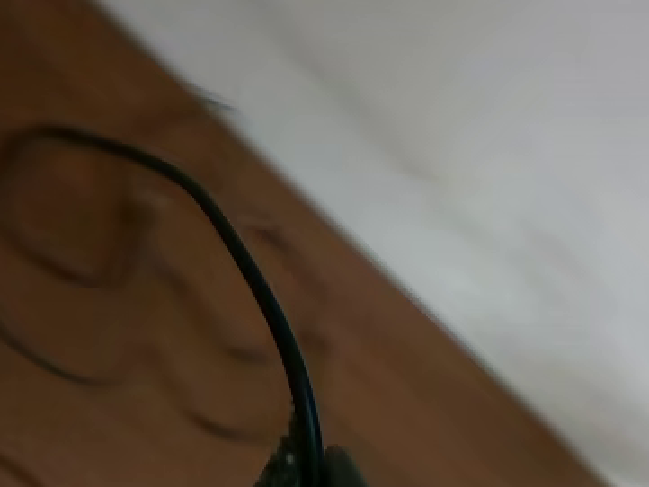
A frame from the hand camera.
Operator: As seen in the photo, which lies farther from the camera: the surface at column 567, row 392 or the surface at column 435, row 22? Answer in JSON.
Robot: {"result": "surface at column 567, row 392"}
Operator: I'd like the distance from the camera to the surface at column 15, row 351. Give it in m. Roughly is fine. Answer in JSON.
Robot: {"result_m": 0.41}
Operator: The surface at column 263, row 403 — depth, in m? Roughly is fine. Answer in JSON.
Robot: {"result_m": 0.49}
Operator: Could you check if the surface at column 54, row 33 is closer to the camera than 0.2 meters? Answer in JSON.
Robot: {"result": false}
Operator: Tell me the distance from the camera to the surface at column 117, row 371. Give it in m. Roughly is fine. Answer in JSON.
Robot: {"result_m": 0.44}
